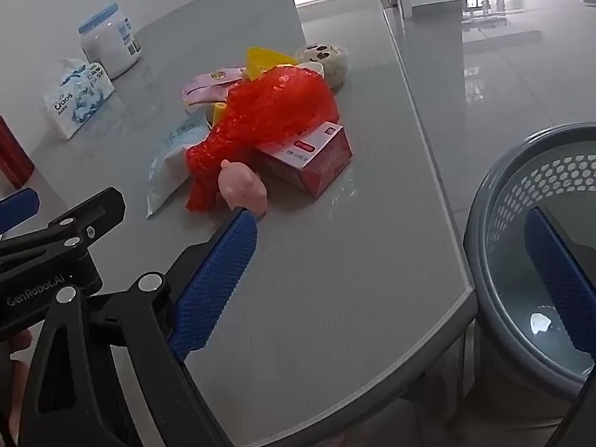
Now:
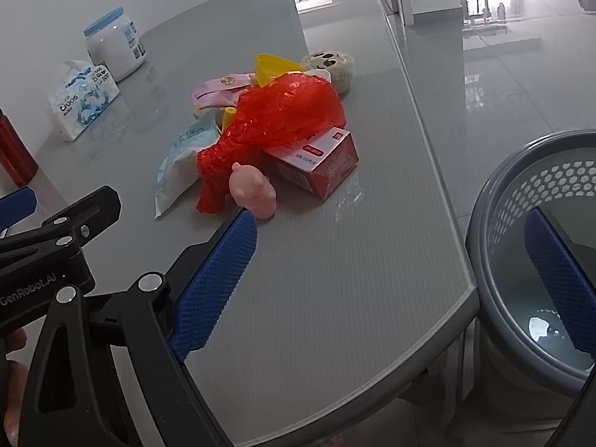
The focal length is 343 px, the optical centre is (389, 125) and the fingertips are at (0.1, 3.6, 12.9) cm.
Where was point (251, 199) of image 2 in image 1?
[240, 197]
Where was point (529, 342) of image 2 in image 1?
[528, 345]
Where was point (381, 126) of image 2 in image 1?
[376, 120]
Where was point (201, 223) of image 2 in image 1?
[193, 222]
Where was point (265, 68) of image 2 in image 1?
[256, 61]
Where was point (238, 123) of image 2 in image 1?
[228, 119]
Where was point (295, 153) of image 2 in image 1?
[286, 149]
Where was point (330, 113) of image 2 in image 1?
[322, 107]
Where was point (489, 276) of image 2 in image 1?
[487, 275]
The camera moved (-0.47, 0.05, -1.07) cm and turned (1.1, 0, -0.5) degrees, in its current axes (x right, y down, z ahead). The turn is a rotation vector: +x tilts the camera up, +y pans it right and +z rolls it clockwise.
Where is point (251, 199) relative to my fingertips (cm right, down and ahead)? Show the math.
Same point in image 1: (240, 197)
Lens distortion: too large to triangulate
Depth ~ 23.9 cm
Right of the camera ~ -10.4 cm
Down from the camera ~ 5.6 cm
Offset = (right, down, depth) - fingertips = (-10.4, 5.6, 23.9) - (0.1, 3.6, 12.9) = (-10.5, 2.0, 11.0) cm
Between the fingers? no
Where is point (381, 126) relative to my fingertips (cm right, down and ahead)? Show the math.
Same point in image 1: (376, 120)
Lens distortion: small
Corrected for the turn = (376, 120) rotated by (-1.1, 0, 0.5) degrees = (376, 126)
Disparity in x = 376 - 381 = -5 px, too small to triangulate
Depth ~ 35.0 cm
Right of the camera = (x - centre x) * depth / focal length = (381 - 389) * 35.0 / 343 = -0.8 cm
Down from the camera = (y - centre y) * depth / focal length = (126 - 125) * 35.0 / 343 = 0.1 cm
Offset = (right, down, depth) - fingertips = (-0.8, 0.1, 35.0) - (0.1, 3.6, 12.9) = (-0.9, -3.5, 22.1) cm
Between the fingers? no
